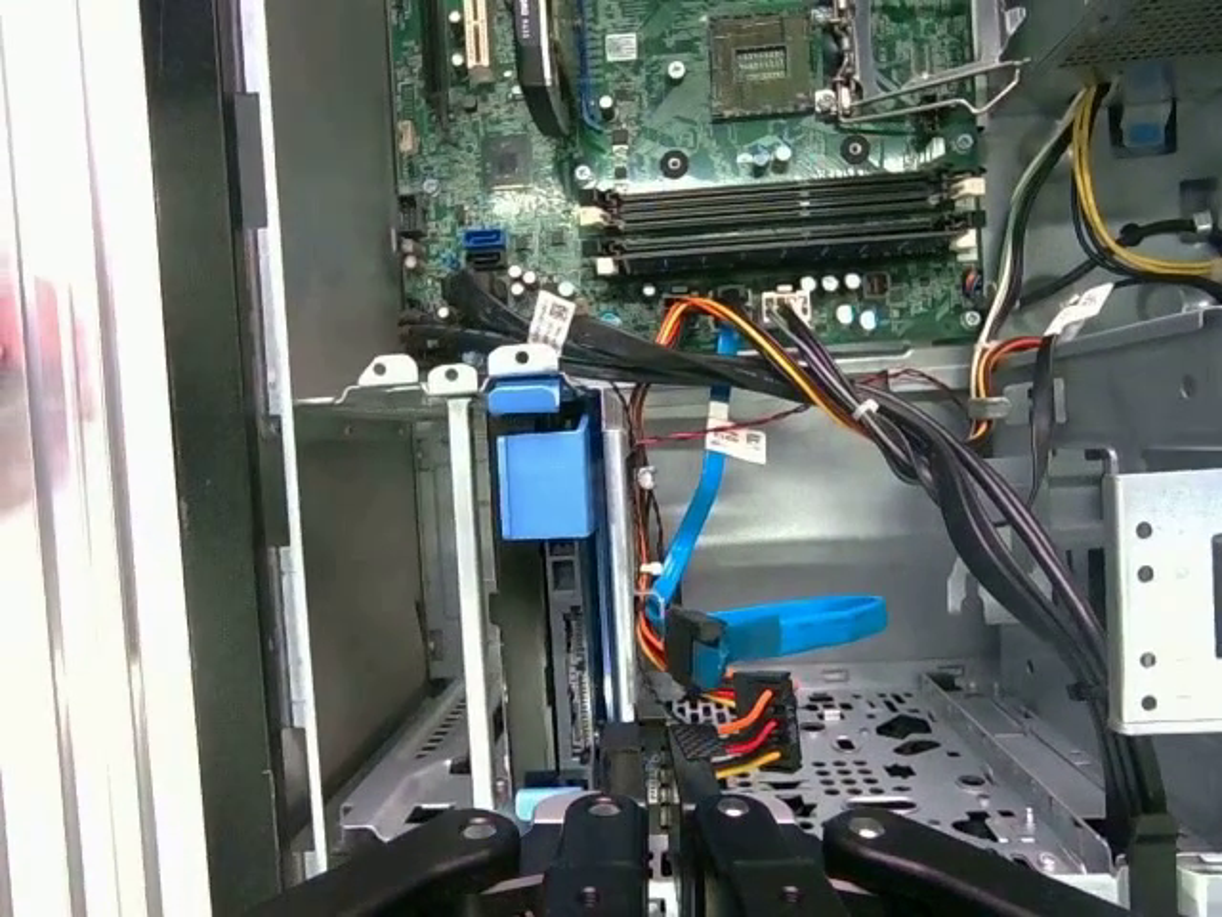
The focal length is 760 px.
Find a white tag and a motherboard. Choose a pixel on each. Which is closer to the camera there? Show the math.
White tag: pixel (554, 314), depth ≈ 25.4 cm
Motherboard: pixel (621, 157), depth ≈ 32.2 cm
Depths: 25.4 < 32.2
Answer: white tag
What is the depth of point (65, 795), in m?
0.374
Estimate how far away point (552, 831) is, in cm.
11.2
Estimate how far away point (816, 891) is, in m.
0.087
